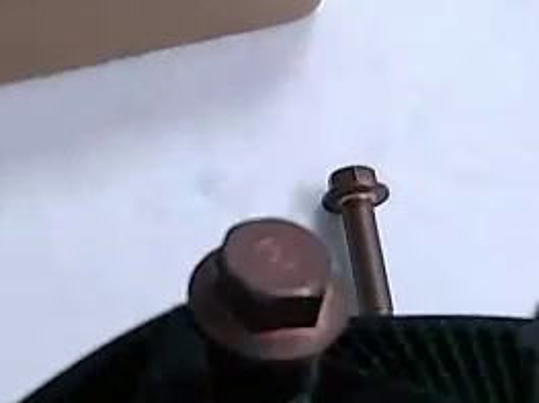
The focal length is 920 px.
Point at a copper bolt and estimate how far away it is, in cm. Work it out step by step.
Location: (267, 297)
Endpoints: (268, 219), (268, 359)
Apparent size = 359 - 219 = 140 px
True size ≈ 1.7 cm
Distance = focal length × true size / apparent size = 920 × 1.7 / 140 = 11.2 cm
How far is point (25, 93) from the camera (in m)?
0.290
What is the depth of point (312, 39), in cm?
32.3
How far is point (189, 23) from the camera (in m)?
0.302
